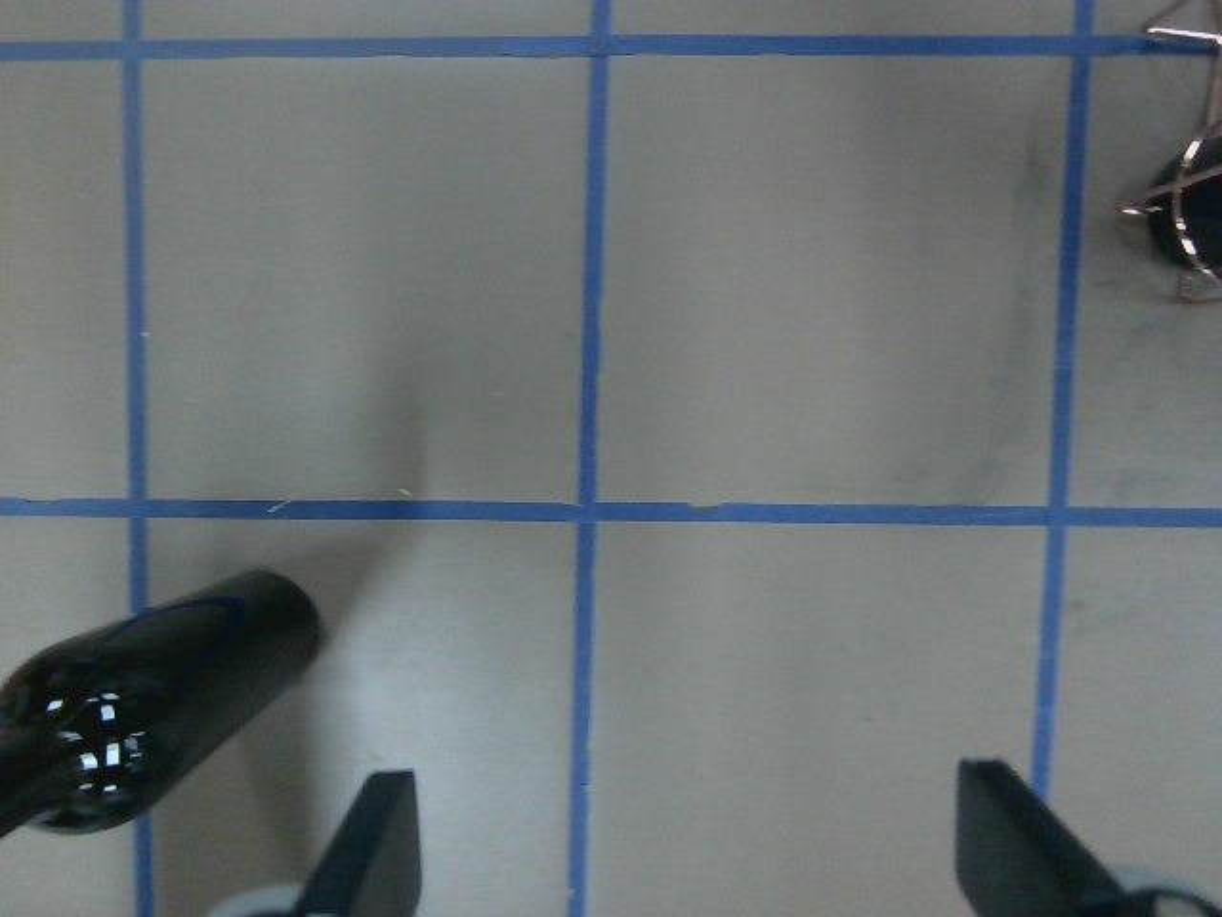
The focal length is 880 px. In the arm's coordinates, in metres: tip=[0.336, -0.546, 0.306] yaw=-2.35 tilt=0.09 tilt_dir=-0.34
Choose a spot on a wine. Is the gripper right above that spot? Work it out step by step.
Wine: at (128, 702)
Spot straight below the gripper: (664, 563)
Offset right in the image ≈ -0.192 m
Offset up in the image ≈ -0.025 m
Image right, in the arm's axes = (cos(yaw), sin(yaw)) = (cos(-2.35), sin(-2.35)) = (-0.703, -0.711)
Image up, in the arm's axes = (-sin(yaw), cos(yaw)) = (0.711, -0.703)
Move = offset right × image right + offset up × image up = -0.192 × (-0.703, -0.711) + (-0.025) × (0.711, -0.703) = (0.117, 0.154) m
Goal = tip + move = (0.336, -0.546) + (0.117, 0.154) = (0.453, -0.392) m
Length of the move = √(0.117² + 0.154²) = 0.193 m
Lined up (within 0.02 m)? 0.193 ≥ 0.02, so no
